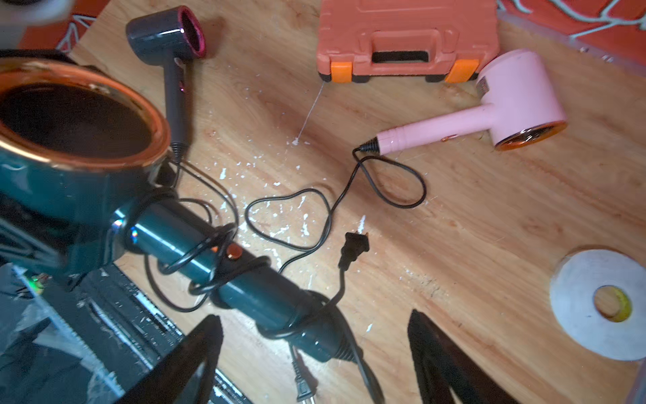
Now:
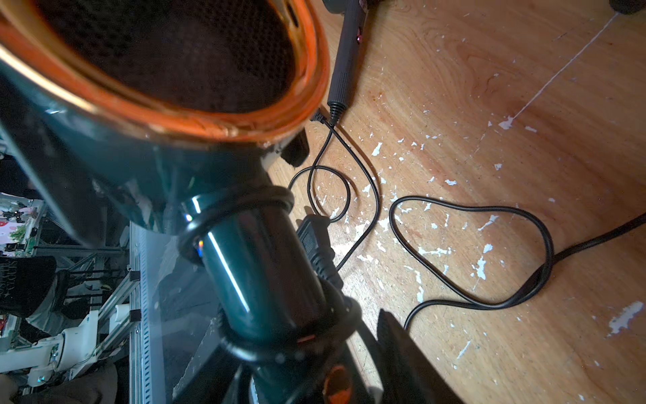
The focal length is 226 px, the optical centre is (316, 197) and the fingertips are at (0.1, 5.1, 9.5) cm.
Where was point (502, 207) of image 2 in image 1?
[306, 189]
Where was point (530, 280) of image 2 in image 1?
[326, 225]
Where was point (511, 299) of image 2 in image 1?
[321, 239]
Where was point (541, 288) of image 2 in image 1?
[331, 226]
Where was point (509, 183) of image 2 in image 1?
[305, 176]
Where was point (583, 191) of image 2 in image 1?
[334, 170]
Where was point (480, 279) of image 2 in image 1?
[307, 236]
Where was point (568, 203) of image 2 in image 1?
[331, 178]
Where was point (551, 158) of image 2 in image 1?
[319, 157]
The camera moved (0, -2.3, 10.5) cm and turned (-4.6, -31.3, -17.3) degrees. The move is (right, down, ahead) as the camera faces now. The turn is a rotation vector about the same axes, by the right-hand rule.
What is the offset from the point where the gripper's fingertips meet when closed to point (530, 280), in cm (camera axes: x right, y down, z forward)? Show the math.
In image 1: (326, 225)
Lens distortion: small
Without the rotation = (326, 225) rotated by (4.6, 31.3, 17.3) degrees = (456, 233)
Shift in x = 456 - 530 = -74 px
Pixels from centre = 456 - 316 = 140 px
Depth = (focal length * move right - pixels from centre * move ahead) / shift = (226 * 0 - 140 * 10.5) / (-74) = (0 - 1470) / (-74) = -1470 / (-74) = 19.9 cm
Right of the camera: about 18.9 cm
Down from the camera: about 6.9 cm
From the fingertips = (right, down, depth) - fingertips = (18.9, 6.9, 19.9) - (0.1, 5.1, 9.5) = (18.8, 1.8, 10.4) cm
Is that point where the fingertips would close? no
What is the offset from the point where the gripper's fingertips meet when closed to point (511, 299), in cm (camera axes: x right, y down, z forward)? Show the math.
In image 1: (321, 239)
Lens distortion: small
Without the rotation = (321, 239) rotated by (4.6, 31.3, 17.3) degrees = (444, 246)
Shift in x = 444 - 511 = -67 px
Pixels from centre = 444 - 316 = 128 px
Depth = (focal length * move right - pixels from centre * move ahead) / shift = (226 * 0 - 128 * 10.5) / (-67) = (0 - 1344) / (-67) = -1344 / (-67) = 20.1 cm
Right of the camera: about 17.4 cm
Down from the camera: about 8.4 cm
From the fingertips = (right, down, depth) - fingertips = (17.4, 8.4, 20.1) - (0.1, 5.1, 9.5) = (17.3, 3.3, 10.6) cm
Is that point where the fingertips would close? no
